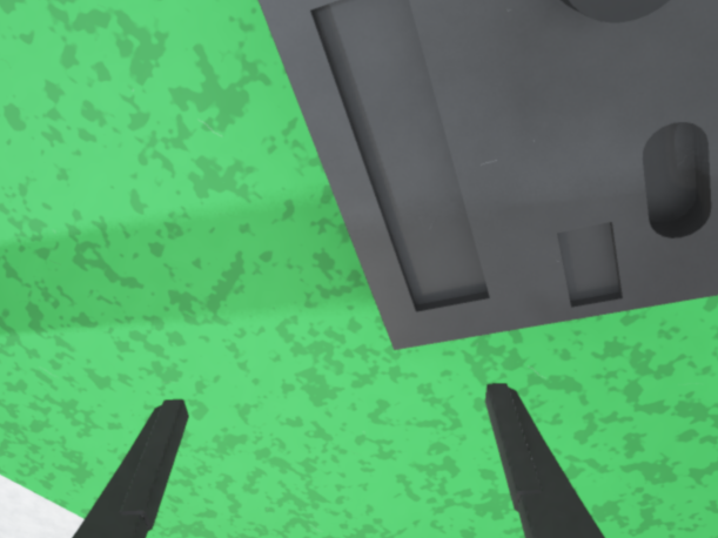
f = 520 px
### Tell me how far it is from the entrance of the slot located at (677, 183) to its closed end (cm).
1.2

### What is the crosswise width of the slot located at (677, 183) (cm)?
2.0

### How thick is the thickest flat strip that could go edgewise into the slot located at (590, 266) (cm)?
1.9

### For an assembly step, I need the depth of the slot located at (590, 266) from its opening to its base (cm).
0.4

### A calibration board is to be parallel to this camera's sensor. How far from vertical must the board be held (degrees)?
56

